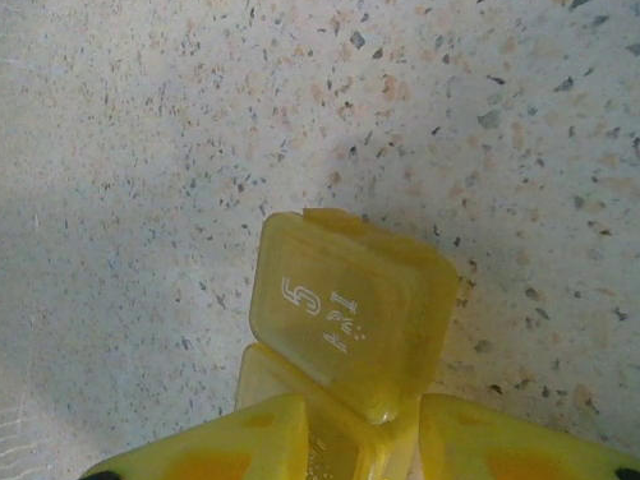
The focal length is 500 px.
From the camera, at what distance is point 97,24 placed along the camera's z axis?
0.230 meters

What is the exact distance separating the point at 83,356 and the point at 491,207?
247 millimetres

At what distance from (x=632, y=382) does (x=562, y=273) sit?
0.020 m

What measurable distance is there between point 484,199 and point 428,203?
1.3 centimetres

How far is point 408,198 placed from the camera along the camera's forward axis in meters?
0.106

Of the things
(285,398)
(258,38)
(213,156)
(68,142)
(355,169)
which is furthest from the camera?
(68,142)

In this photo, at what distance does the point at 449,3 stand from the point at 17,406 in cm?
42.7

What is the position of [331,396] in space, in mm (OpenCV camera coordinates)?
(2, 29, 93)

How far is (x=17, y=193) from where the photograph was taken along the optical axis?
35.3 centimetres

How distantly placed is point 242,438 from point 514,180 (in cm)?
6.3

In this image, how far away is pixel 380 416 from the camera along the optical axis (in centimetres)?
8.5

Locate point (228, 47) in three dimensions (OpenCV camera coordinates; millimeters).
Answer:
(-28, -59, 154)

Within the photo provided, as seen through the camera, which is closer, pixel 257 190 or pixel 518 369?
pixel 518 369

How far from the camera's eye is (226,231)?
0.160m

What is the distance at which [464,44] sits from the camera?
94mm

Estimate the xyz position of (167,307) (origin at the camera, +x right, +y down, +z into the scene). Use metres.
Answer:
(-0.057, 0.025, 0.194)

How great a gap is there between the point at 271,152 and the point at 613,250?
9.2 centimetres

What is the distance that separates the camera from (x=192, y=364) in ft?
0.598

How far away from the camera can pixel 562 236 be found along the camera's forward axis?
8.2cm

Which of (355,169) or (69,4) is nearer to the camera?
(355,169)

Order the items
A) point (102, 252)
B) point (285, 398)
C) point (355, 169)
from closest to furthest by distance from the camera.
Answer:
point (285, 398) → point (355, 169) → point (102, 252)

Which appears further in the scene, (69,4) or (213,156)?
(69,4)

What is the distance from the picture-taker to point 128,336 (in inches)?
8.85
